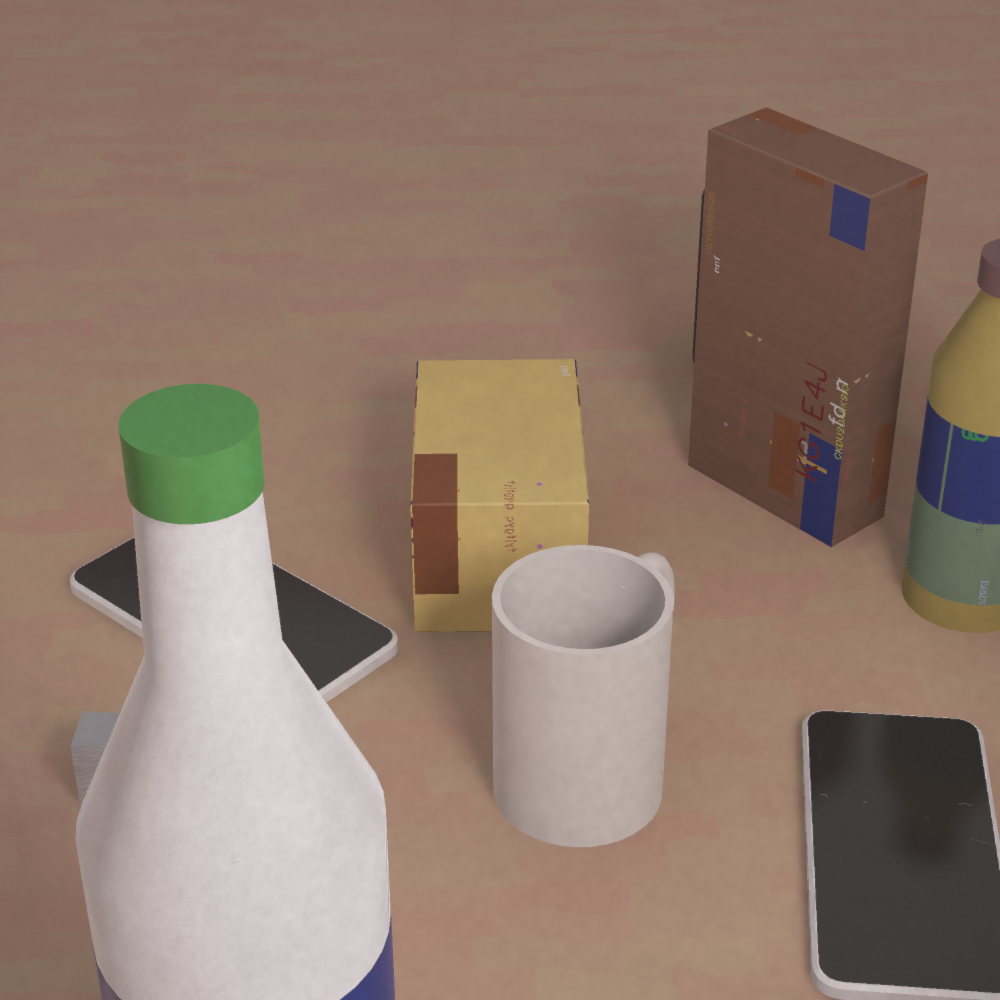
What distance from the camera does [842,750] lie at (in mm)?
774

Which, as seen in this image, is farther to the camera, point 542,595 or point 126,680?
point 126,680

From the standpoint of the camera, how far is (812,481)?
0.893m

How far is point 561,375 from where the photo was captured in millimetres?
898

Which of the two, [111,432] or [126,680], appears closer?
[126,680]

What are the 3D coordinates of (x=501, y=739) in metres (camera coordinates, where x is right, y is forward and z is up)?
(0.001, 0.737, -0.089)

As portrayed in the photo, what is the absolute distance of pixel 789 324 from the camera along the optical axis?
0.866 m

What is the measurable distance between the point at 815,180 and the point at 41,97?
691 mm

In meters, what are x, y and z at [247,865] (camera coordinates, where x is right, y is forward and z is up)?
(-0.058, 0.455, -0.084)

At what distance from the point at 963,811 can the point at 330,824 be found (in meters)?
0.355

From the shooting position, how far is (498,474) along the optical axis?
831mm

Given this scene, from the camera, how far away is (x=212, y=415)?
1.394ft

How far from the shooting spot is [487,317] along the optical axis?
1.081m

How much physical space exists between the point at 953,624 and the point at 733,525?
117mm

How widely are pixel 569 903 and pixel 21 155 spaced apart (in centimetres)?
73.1

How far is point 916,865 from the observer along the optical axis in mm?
722

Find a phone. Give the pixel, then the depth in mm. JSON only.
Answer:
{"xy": [900, 858], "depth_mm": 725}

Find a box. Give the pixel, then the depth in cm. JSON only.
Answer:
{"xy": [802, 320], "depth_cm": 85.9}
